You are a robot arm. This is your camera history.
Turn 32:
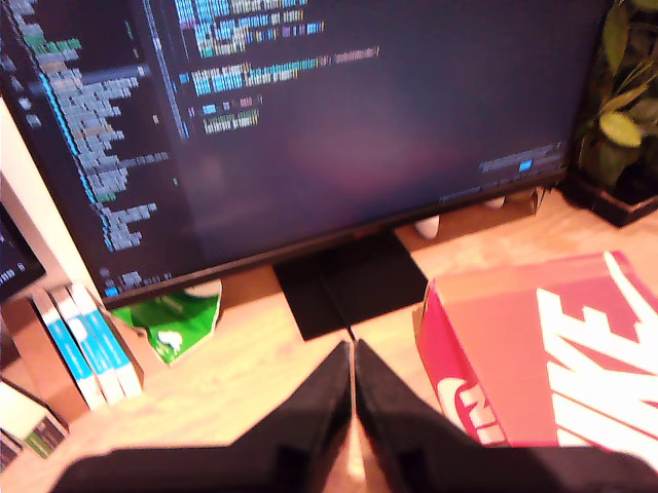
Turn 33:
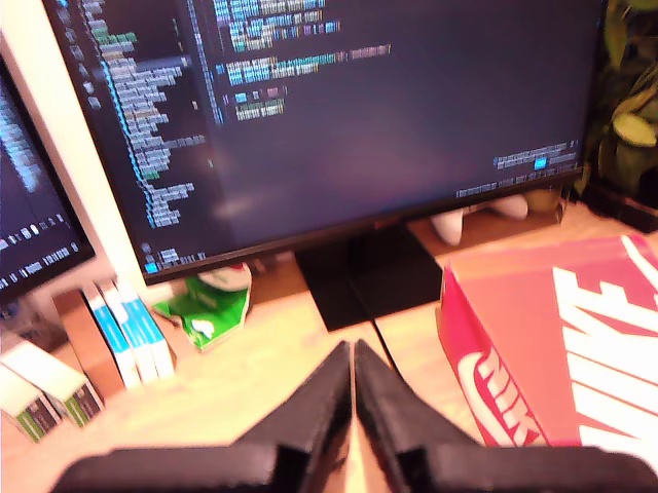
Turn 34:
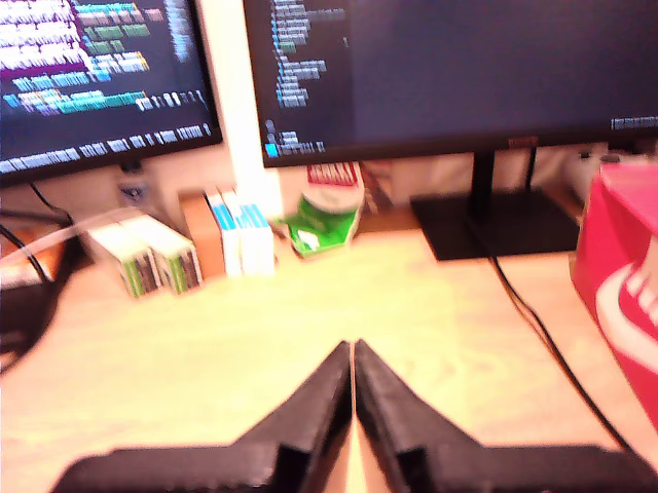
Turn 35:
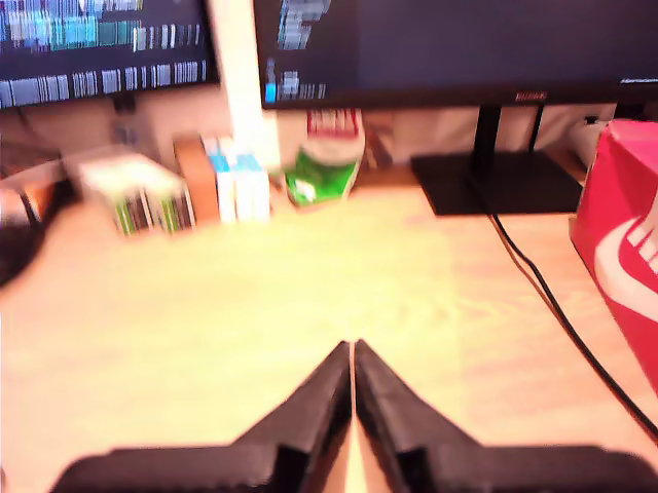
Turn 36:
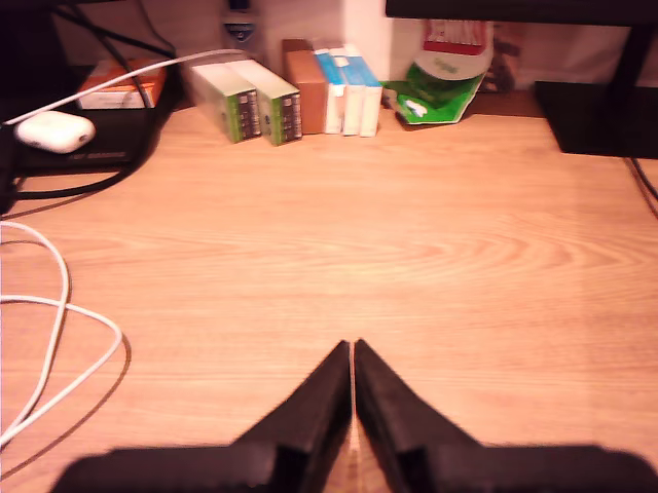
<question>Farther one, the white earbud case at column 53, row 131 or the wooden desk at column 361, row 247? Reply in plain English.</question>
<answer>The white earbud case is farther.</answer>
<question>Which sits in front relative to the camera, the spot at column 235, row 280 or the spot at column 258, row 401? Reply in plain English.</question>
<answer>Closer: the spot at column 258, row 401</answer>
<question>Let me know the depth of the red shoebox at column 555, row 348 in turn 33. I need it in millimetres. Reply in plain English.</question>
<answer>I'd estimate 390 mm.</answer>
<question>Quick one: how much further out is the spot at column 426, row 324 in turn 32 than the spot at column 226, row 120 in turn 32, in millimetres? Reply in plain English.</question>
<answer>105 mm.</answer>
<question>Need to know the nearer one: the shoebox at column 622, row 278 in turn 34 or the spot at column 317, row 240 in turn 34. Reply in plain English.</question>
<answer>The shoebox at column 622, row 278 in turn 34 is closest.</answer>
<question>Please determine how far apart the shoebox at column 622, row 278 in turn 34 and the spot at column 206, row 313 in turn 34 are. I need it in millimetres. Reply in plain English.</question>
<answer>Around 369 mm.</answer>
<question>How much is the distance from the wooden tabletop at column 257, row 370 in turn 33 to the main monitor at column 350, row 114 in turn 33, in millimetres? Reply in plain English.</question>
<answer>Looks like 305 mm.</answer>
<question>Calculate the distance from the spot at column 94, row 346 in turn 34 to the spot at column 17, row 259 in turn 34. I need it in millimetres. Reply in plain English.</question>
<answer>Roughly 158 mm in a straight line.</answer>
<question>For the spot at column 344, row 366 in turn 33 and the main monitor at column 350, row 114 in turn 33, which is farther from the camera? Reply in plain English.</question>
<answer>Farther: the main monitor at column 350, row 114 in turn 33</answer>
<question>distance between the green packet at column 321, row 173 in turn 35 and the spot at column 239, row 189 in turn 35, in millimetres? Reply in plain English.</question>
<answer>Around 132 mm, point to point.</answer>
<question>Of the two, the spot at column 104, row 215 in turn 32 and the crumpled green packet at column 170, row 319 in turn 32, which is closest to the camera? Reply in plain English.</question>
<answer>Pretty sure it's the spot at column 104, row 215 in turn 32.</answer>
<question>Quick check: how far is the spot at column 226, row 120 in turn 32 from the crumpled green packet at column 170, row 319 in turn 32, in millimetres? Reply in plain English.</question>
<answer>Roughly 285 mm.</answer>
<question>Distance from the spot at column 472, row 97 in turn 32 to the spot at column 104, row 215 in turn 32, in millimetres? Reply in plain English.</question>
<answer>Approximately 367 mm.</answer>
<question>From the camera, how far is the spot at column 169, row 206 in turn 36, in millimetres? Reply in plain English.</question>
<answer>386 mm.</answer>
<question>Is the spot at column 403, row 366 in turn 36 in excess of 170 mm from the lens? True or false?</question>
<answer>true</answer>
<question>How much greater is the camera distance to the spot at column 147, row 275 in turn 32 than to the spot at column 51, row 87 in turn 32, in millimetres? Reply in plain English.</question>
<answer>Just about 117 mm.</answer>
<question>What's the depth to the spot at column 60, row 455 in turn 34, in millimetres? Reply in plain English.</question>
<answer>Approximately 321 mm.</answer>
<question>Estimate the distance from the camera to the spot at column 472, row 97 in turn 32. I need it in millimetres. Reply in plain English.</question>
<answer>It's 474 mm away.</answer>
